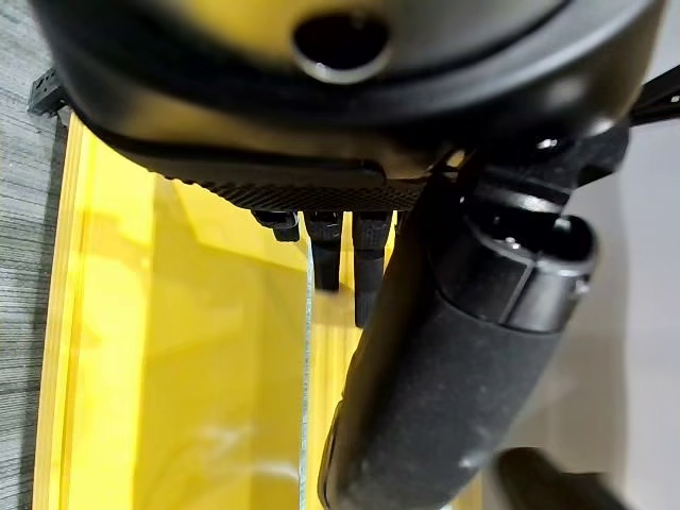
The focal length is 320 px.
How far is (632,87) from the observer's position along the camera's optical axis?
46 millimetres

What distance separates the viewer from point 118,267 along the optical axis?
0.43m

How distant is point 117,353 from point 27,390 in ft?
0.68

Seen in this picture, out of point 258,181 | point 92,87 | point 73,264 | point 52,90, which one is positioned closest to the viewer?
point 92,87

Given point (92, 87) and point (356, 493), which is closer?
point (92, 87)

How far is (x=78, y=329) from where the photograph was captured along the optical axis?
397 millimetres

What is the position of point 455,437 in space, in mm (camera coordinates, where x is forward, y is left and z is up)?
(64, -20, -34)

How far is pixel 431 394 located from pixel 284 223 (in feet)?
0.36

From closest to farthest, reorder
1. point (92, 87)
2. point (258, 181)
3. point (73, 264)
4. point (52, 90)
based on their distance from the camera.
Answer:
1. point (92, 87)
2. point (258, 181)
3. point (73, 264)
4. point (52, 90)

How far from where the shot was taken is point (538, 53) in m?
0.04

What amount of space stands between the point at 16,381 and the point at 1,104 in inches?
16.86

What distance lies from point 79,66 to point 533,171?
0.07m

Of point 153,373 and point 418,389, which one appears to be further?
point 153,373

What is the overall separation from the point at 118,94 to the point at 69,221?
19.30 inches

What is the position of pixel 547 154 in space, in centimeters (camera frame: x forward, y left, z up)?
(5.1, -3.1, 1.8)

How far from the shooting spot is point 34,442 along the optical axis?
0.48 meters

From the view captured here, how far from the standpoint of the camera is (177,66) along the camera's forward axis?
0.04m

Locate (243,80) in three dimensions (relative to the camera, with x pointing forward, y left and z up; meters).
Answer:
(0.045, 0.015, 0.026)

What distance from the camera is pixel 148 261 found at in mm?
463

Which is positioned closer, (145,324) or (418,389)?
(418,389)

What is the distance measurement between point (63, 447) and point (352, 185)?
507 mm

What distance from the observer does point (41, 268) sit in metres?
0.51

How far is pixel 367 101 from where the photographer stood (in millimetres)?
47
